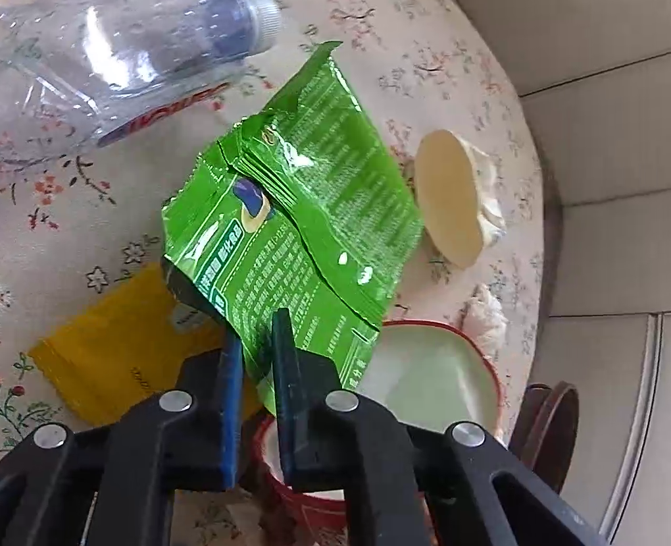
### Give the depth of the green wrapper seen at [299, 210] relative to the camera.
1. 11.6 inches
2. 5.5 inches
2.

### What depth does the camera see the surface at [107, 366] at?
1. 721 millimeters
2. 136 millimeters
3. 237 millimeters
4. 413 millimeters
2.

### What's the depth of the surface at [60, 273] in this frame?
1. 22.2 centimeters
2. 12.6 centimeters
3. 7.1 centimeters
2.

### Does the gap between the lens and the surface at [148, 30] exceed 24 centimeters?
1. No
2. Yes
1.

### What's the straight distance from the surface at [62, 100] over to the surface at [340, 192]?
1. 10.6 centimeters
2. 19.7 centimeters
1.

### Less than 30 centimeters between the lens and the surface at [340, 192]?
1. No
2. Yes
2.

